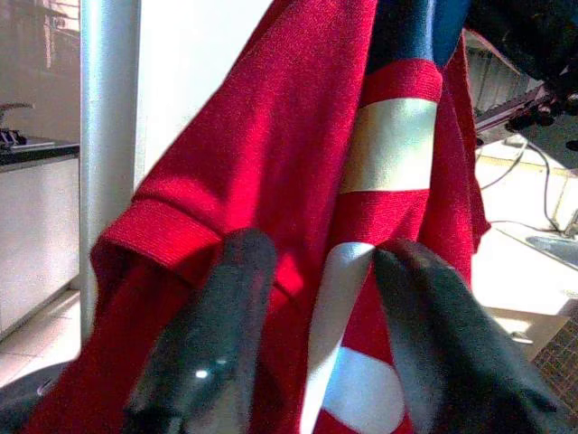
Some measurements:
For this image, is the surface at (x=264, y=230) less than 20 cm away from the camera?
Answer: Yes
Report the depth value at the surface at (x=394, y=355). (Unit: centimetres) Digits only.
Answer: 8.9
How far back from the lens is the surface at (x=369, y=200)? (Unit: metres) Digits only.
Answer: 0.106
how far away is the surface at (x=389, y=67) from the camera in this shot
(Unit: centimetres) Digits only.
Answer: 10.5
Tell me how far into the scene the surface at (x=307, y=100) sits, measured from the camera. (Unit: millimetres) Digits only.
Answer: 103
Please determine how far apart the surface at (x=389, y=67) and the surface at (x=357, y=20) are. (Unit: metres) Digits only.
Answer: 0.017
